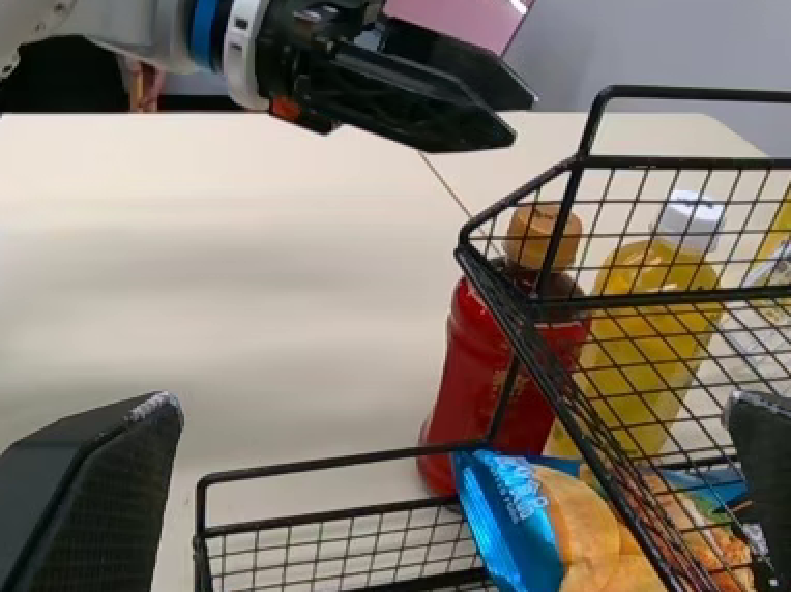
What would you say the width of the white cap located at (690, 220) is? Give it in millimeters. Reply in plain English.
The estimated width of the white cap located at (690, 220) is 25 millimeters.
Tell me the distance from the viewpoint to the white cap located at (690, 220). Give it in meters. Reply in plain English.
Seen from the camera, the white cap located at (690, 220) lies at a depth of 0.346 meters.
